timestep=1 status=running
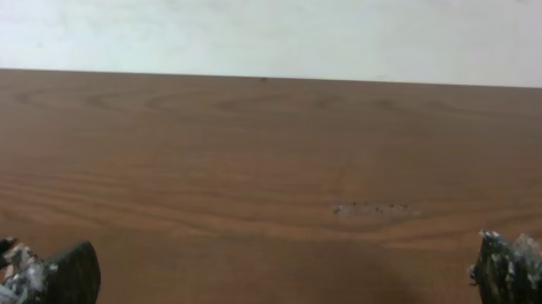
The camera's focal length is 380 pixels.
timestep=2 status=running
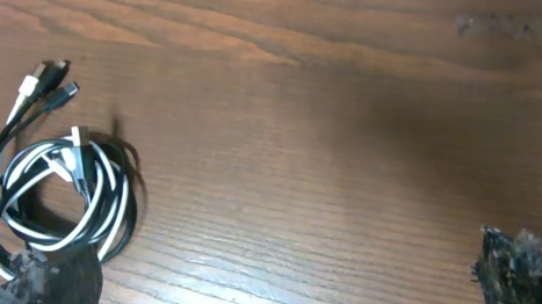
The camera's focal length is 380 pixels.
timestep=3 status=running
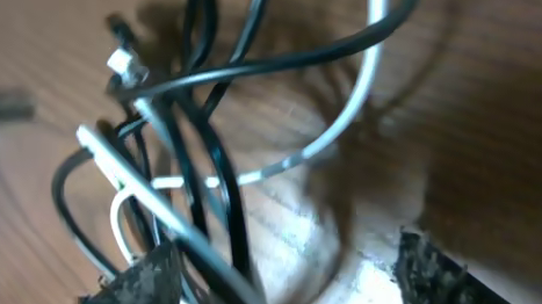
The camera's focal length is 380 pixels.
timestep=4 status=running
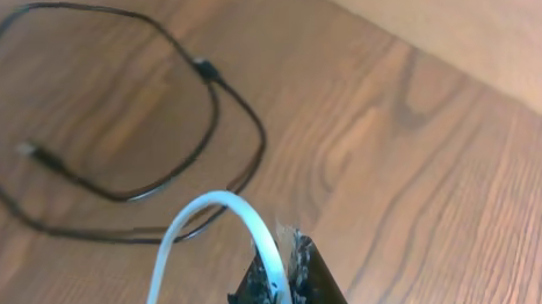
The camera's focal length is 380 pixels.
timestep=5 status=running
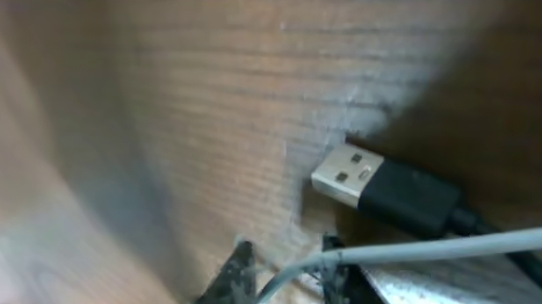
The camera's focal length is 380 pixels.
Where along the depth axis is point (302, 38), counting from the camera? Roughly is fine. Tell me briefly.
Depth: 0.09 metres.
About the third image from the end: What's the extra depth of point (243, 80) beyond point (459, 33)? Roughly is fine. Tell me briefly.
by 0.04 metres
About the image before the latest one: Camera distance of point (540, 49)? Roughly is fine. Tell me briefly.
0.33 metres.
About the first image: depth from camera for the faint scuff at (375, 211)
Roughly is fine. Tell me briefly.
It's about 0.35 metres away.
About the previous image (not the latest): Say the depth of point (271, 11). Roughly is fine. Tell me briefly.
That's 0.40 metres.
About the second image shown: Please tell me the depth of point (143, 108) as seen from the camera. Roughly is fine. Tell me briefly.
I'd say 0.27 metres.
